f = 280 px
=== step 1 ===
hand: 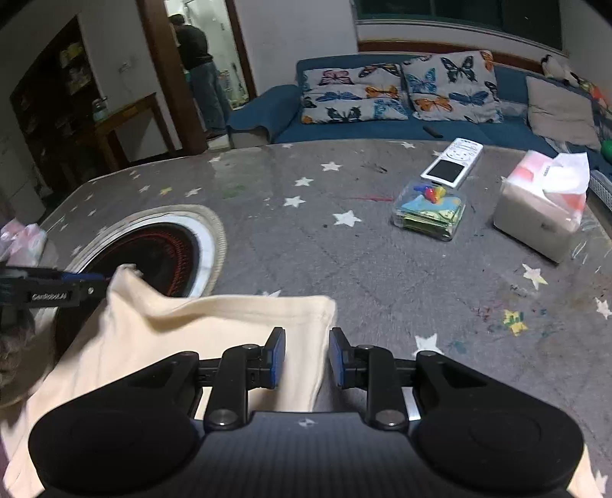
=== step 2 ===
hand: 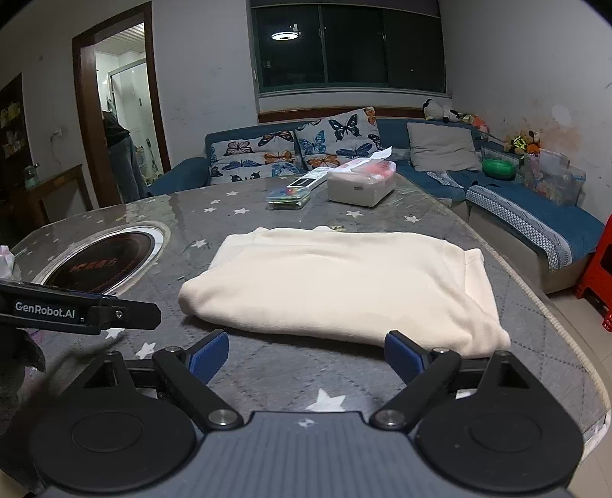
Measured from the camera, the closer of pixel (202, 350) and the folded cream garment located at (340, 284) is pixel (202, 350).
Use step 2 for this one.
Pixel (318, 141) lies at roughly 187 centimeters from the camera.
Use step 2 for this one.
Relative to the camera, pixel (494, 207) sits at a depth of 127 centimeters.
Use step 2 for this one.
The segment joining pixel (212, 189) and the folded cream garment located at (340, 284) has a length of 51 centimeters.
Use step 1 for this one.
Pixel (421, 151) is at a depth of 37 centimeters.
